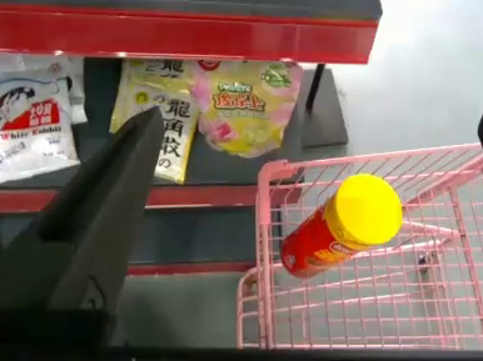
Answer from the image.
Q: If the camera moved only as far as the pink cart is away, would it still fall short of the yellow lid?
A: no
Q: For the pink cart and the yellow lid to be equally far from the camera by moving only the pink cart, should the pink cart go toward the camera or away from the camera?
A: toward the camera
Q: Starting from the centre of the picture, which direction leads away from the pink cart, right or left?
A: left
